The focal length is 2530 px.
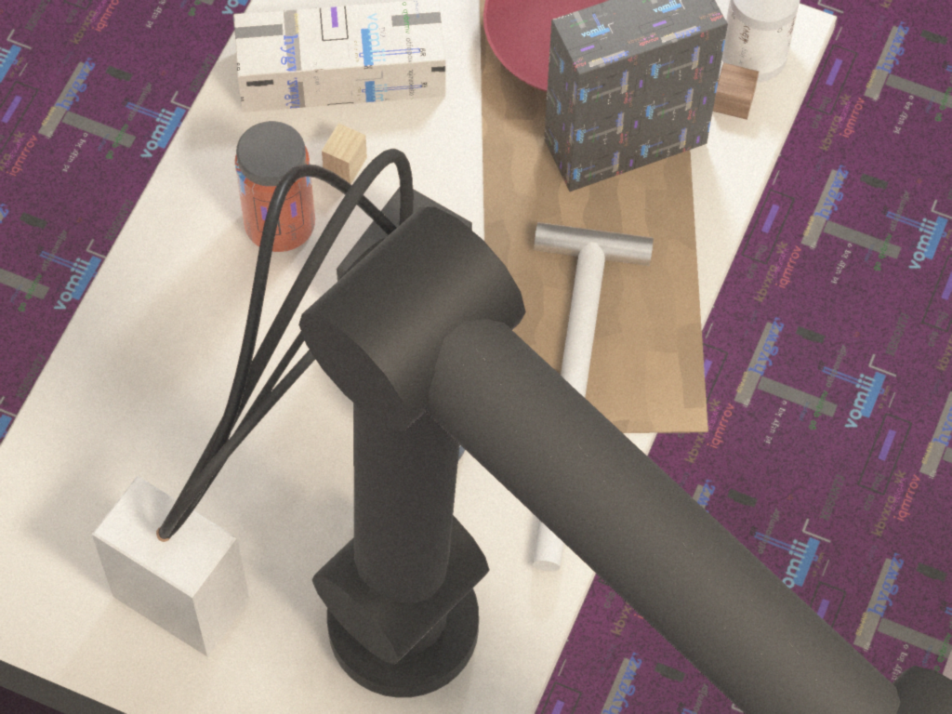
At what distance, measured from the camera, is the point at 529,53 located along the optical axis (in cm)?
248.5

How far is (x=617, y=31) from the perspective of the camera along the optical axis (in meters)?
2.254

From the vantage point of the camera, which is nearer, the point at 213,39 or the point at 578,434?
the point at 578,434

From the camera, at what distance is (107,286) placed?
93.48 inches

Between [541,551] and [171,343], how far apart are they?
1.330 ft

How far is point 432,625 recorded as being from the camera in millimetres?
2092

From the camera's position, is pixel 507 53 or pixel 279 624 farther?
pixel 507 53

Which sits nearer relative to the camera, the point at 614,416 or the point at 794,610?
the point at 794,610

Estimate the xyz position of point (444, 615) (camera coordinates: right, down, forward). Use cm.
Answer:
(-2.6, 21.7, 212.1)

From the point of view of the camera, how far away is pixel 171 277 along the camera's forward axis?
2.379 meters

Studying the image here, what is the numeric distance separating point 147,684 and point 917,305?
4.631 feet

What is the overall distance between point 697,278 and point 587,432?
800 mm

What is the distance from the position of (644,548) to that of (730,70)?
0.959m

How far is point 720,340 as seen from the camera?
10.635 feet

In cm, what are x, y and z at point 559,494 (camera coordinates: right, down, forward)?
(5.3, 8.7, 159.6)

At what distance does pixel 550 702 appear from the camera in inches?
119.10

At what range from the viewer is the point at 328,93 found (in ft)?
8.019
